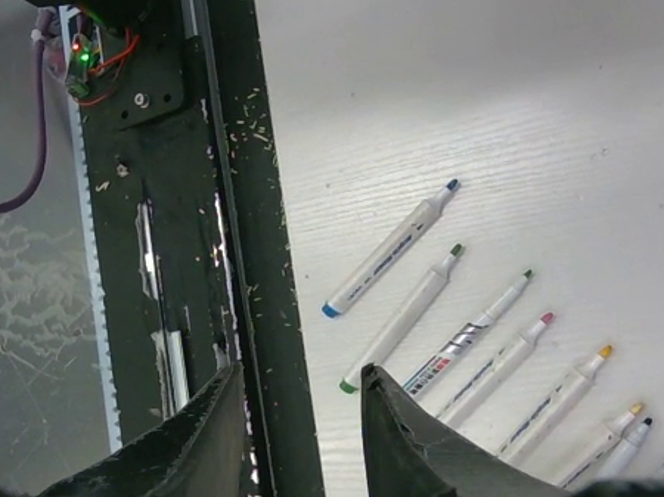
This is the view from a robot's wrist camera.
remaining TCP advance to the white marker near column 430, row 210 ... 17.5 cm.
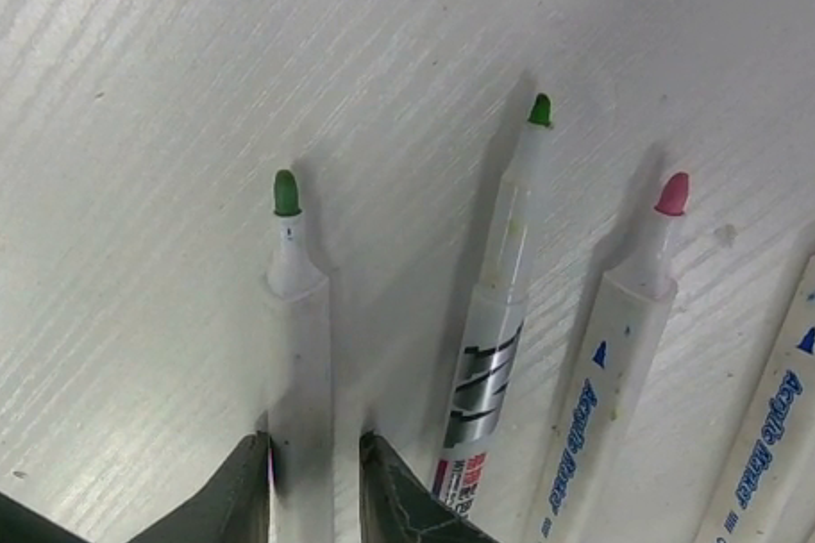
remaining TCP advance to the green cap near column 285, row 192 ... 1.4 cm.
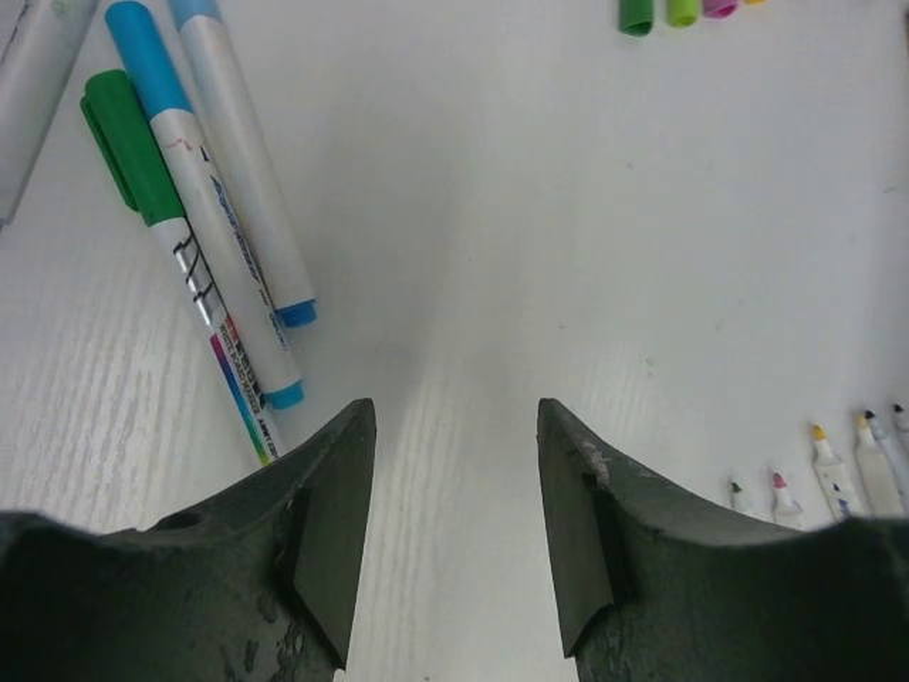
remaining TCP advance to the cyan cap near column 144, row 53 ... 7.9 cm.
